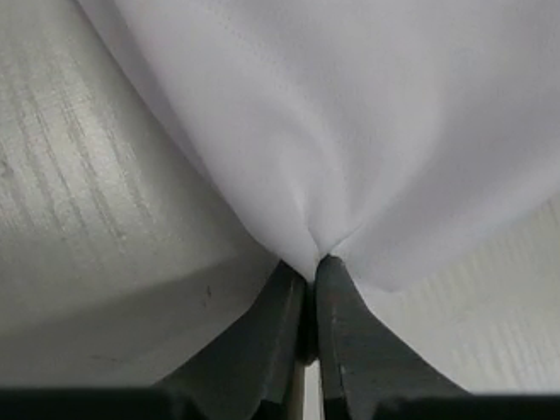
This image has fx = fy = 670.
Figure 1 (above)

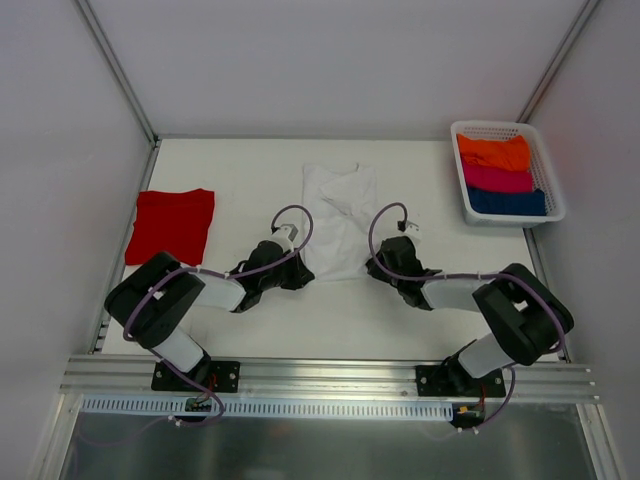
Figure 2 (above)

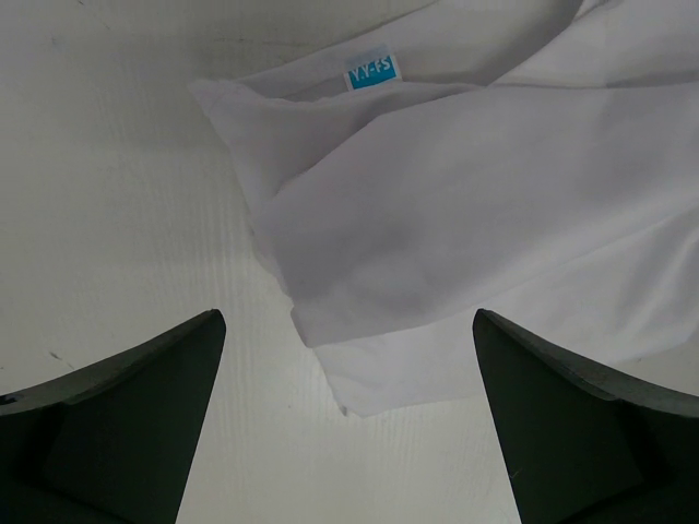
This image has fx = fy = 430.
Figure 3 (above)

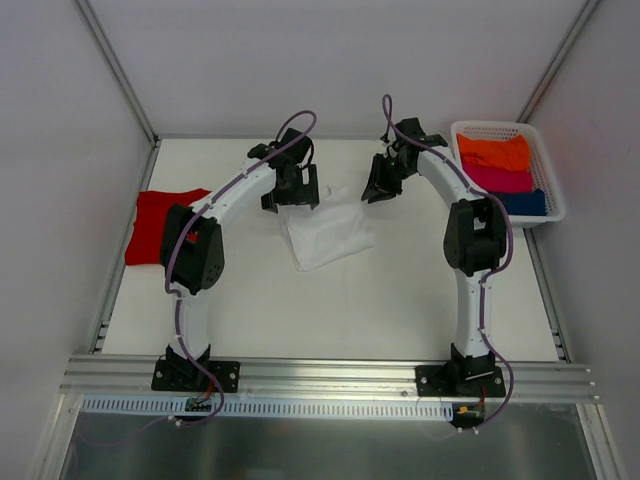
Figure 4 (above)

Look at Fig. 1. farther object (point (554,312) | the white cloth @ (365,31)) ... point (554,312)
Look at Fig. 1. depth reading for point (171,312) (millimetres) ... 136
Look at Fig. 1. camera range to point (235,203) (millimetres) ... 132
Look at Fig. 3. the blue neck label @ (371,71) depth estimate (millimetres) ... 194
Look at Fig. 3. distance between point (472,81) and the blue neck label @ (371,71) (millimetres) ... 49
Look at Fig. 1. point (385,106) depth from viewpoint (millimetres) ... 146
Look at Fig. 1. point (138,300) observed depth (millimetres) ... 133
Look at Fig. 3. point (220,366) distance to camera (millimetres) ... 269
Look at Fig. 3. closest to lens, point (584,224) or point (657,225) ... point (584,224)
